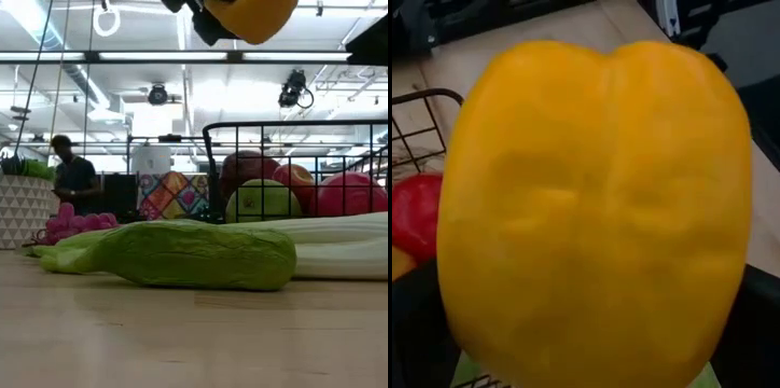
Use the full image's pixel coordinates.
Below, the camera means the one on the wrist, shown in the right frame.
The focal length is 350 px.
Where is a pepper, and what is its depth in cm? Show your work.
Location: (598, 210)
Edge pixels: (438, 214), (750, 214)
Size in pixels = 750 - 438 = 312 px
Actual size: about 6.4 cm
Depth = focal length * actual size / size in pixels = 350 * 6.4 / 312 = 7.2 cm
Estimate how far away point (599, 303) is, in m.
0.069
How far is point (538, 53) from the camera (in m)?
0.072
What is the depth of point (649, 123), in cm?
6.8
